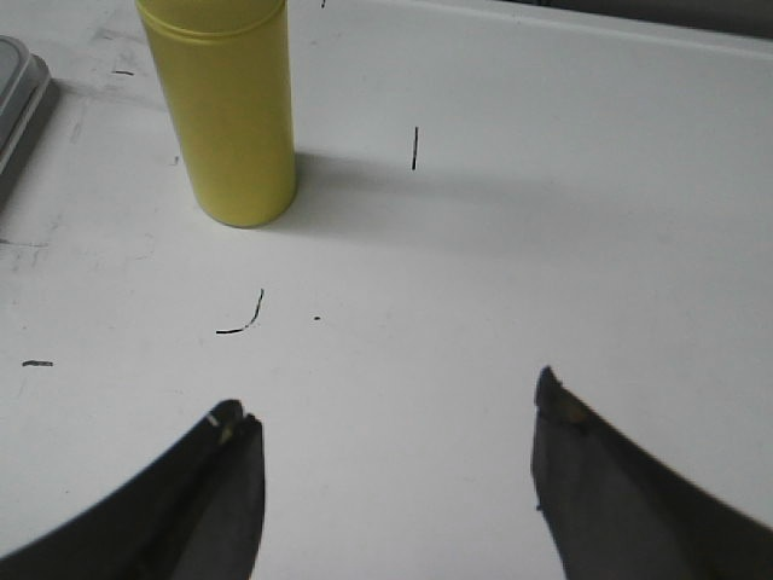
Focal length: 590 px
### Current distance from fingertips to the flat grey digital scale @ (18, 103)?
Around 356 mm to the flat grey digital scale.

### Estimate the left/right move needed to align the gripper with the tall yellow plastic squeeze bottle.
Just about 80 mm left.

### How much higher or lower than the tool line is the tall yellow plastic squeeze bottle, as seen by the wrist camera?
Jog 46 mm up.

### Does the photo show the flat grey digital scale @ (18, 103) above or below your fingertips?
In the photo, the flat grey digital scale @ (18, 103) is above the fingertips.

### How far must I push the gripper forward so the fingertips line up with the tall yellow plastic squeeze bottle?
Close to 189 mm.

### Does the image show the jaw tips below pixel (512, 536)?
No.

